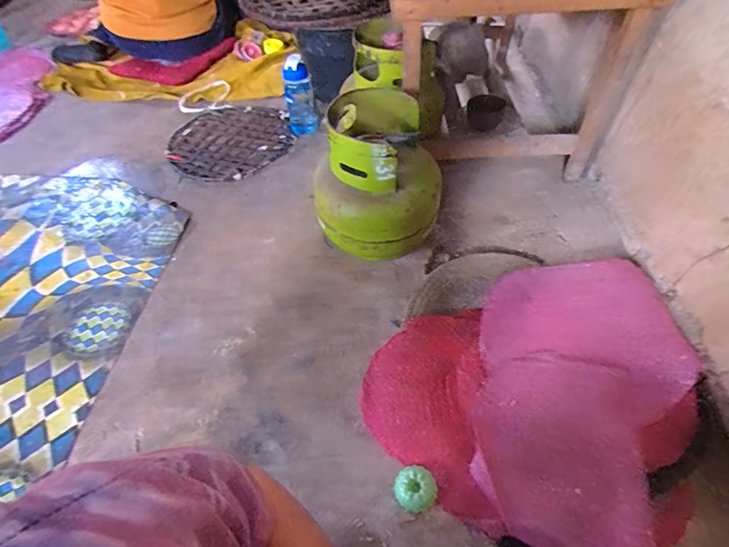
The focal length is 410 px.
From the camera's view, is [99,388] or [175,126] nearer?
[99,388]

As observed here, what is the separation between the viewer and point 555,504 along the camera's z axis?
0.573 metres

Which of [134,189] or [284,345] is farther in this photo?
[134,189]

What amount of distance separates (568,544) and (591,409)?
20.3cm

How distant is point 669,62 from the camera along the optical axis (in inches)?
29.60

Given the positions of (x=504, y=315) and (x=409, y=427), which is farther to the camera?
(x=504, y=315)

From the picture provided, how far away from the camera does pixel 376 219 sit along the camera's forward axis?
2.493 feet

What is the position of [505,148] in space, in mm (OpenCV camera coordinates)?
(336, -297, 967)

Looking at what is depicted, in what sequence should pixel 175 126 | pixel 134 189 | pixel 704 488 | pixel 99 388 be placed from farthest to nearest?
pixel 175 126, pixel 134 189, pixel 99 388, pixel 704 488

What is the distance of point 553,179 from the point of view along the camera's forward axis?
104.5 cm

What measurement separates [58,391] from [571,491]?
84.9 cm

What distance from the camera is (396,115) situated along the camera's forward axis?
2.534 feet

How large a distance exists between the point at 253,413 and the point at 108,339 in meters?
0.333

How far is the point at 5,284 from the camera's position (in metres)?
0.843

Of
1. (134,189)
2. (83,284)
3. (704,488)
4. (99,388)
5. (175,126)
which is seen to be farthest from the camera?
(175,126)

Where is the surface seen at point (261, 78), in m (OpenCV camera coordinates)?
(-0.361, -0.683, 1.422)

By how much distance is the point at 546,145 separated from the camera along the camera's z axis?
0.972 metres

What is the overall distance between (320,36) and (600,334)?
3.419 ft

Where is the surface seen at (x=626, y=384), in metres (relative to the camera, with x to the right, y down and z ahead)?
(0.429, 0.181, 0.666)

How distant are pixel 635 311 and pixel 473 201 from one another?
0.433 m

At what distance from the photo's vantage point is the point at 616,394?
65.9 centimetres

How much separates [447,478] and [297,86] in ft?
3.326

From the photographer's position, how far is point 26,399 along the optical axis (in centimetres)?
70.5
